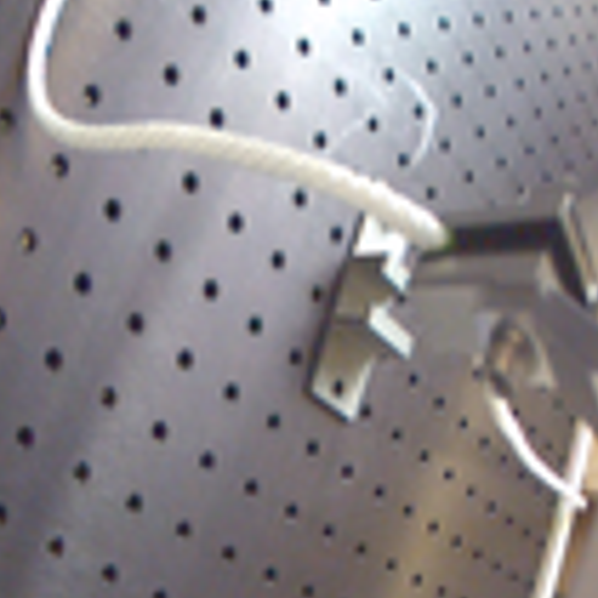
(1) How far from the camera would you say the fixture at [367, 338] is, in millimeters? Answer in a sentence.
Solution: The camera's distance to the fixture at [367, 338] comes out to 282 millimeters.
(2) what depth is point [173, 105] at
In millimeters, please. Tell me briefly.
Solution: The depth of point [173, 105] is 240 millimeters.
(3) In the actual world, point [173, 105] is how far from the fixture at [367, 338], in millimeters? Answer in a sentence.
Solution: Going straight from point [173, 105] to the fixture at [367, 338] covers 120 millimeters.
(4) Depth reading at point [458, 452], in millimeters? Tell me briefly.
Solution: The z-distance from the camera to point [458, 452] is 347 millimeters.
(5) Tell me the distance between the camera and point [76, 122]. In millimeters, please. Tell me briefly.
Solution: In camera coordinates, point [76, 122] has a depth of 217 millimeters.
